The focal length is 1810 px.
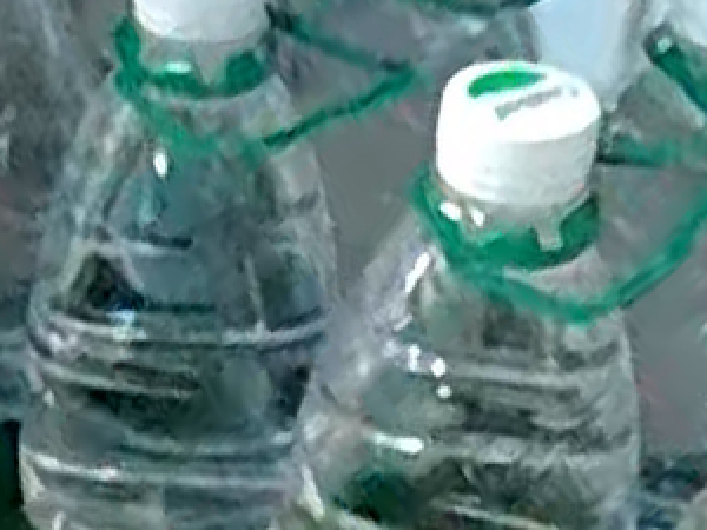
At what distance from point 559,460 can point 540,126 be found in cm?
10.8

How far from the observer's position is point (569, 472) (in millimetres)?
448

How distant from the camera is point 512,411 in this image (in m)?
0.45

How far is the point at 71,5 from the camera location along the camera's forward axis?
48.2cm

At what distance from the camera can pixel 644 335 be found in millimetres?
460

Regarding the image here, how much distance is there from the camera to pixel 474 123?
377mm

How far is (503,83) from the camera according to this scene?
1.245 ft

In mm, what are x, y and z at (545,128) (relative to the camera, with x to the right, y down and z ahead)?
(39, -28, 373)

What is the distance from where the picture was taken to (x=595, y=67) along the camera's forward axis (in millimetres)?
524

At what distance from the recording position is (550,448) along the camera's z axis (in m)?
0.45

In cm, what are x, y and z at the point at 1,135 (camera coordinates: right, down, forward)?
(-10.1, -3.7, 51.2)

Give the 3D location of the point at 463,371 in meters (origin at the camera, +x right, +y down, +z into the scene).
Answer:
(0.026, 0.026, 0.447)

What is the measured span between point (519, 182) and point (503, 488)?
4.13 inches

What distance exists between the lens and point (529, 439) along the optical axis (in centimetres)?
45.0
